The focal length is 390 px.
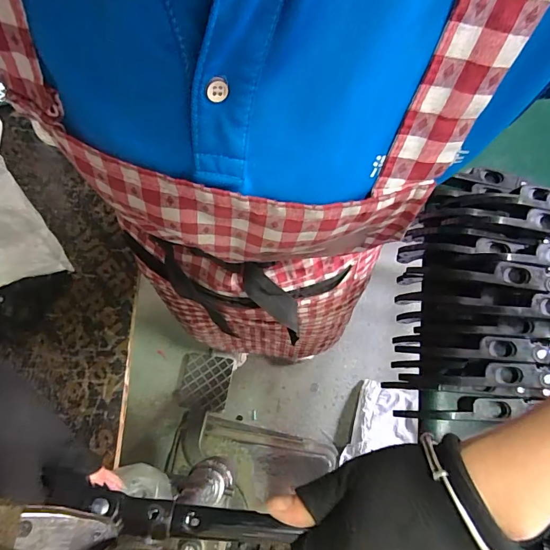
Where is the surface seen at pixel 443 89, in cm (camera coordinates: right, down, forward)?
(7.3, -8.0, 17.1)

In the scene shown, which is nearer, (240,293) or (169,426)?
(240,293)

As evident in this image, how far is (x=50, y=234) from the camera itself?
1.837 ft

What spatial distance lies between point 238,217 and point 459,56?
13.0 cm

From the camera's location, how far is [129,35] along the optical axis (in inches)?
6.84

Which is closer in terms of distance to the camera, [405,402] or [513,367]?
[513,367]

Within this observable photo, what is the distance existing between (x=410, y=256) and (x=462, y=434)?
22.4 centimetres

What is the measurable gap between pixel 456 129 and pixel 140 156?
0.156 meters

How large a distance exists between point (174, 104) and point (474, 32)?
0.131 m

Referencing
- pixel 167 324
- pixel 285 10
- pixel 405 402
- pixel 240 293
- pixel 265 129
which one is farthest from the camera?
pixel 167 324

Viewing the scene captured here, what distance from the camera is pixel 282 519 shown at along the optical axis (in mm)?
230

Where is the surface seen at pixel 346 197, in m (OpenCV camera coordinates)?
(0.037, -0.041, 0.206)

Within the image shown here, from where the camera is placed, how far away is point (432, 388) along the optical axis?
47.1cm

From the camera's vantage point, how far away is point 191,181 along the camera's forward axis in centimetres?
20.7

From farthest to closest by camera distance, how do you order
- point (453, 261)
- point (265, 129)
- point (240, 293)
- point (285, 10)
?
point (453, 261), point (240, 293), point (265, 129), point (285, 10)

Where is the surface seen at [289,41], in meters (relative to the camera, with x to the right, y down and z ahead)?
(0.006, -0.097, 0.163)

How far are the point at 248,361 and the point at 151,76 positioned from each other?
44.16 inches

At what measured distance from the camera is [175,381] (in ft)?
4.099

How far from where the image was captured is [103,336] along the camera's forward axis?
1.797ft

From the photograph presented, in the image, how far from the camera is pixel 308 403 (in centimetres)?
119.4

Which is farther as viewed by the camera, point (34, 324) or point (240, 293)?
point (34, 324)

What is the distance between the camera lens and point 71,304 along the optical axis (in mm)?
562

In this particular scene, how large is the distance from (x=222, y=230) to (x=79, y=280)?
1.351 feet
